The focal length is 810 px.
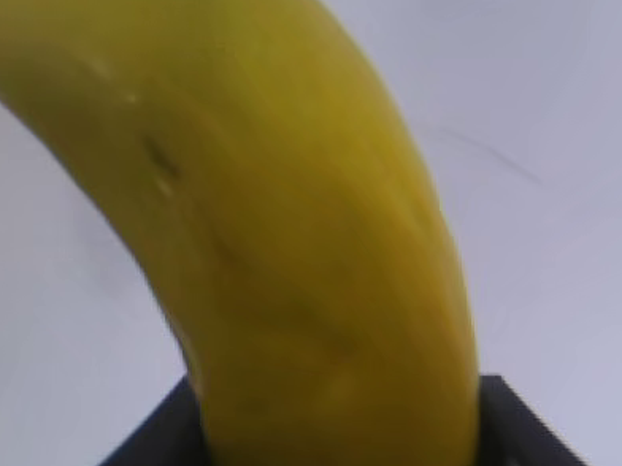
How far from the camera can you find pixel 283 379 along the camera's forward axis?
0.090m

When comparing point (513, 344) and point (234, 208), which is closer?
point (234, 208)

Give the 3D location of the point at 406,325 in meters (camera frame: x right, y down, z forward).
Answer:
(0.011, 0.010, 0.090)

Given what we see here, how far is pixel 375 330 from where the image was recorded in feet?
0.293

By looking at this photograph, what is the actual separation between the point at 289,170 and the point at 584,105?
0.269m

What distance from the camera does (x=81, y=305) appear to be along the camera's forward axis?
32.5cm

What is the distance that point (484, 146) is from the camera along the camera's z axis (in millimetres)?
325

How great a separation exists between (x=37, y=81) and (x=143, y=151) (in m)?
0.013

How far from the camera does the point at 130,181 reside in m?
0.088

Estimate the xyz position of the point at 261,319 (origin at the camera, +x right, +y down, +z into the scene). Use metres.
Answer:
(-0.005, 0.009, 0.089)

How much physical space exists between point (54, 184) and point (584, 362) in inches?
8.81

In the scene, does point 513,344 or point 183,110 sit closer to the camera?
point 183,110

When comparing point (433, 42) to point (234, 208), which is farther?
point (433, 42)

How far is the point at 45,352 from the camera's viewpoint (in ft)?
1.071

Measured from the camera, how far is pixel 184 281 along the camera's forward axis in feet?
0.295

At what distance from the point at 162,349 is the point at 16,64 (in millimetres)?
251

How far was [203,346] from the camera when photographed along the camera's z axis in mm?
92

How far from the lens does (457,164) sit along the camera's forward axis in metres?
0.325

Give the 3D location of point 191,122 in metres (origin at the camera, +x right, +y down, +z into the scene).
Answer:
(-0.012, -0.011, 0.084)
